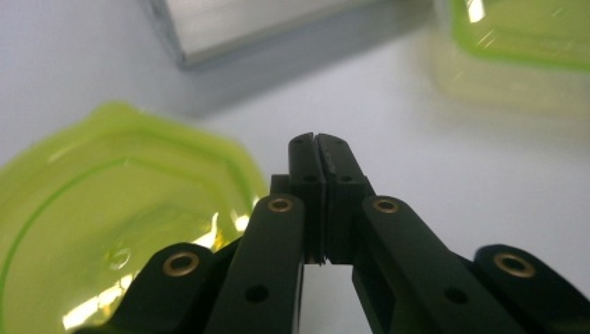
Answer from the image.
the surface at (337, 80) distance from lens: 214 millimetres
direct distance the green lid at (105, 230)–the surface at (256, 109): 109 millimetres
